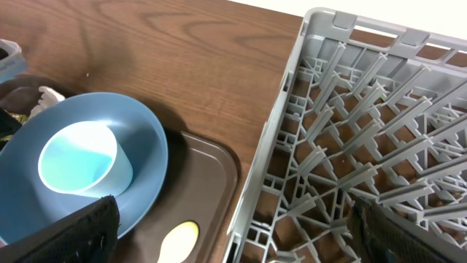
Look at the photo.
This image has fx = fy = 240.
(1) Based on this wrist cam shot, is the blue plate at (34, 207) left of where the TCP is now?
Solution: yes
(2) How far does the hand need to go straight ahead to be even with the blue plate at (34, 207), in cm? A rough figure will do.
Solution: Ignoring sideways offset, the blue plate at (34, 207) is ahead of the fingertips along the approach axis by 15 centimeters.
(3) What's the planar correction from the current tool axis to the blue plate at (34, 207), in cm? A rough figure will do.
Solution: The in-plane displacement from the gripper axis to the blue plate at (34, 207) amounts to 24 centimeters left and 13 centimeters down.
